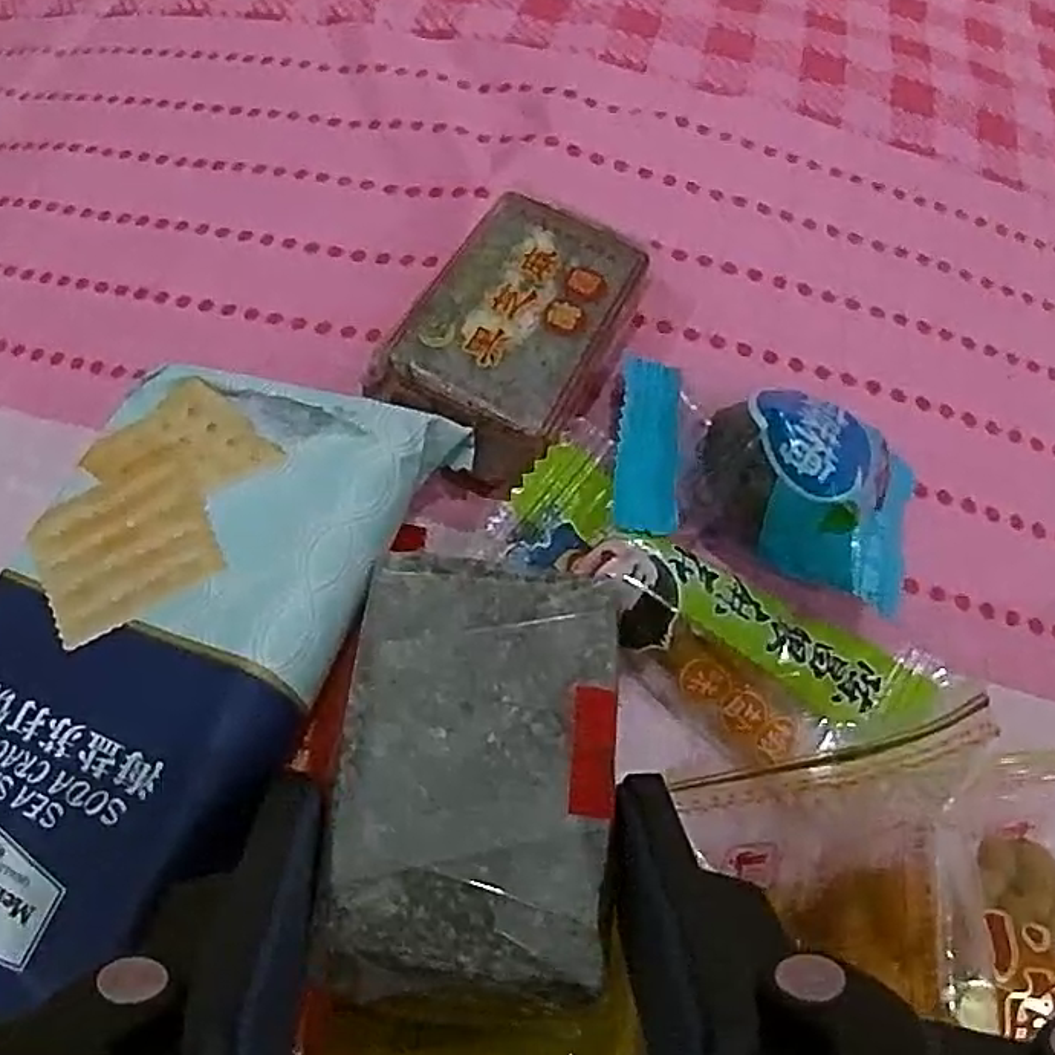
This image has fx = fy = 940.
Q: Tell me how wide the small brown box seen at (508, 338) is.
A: around 1.3 in
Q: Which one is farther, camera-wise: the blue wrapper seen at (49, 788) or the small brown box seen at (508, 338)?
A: the small brown box
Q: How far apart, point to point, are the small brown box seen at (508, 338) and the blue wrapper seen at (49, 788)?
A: around 3.8 in
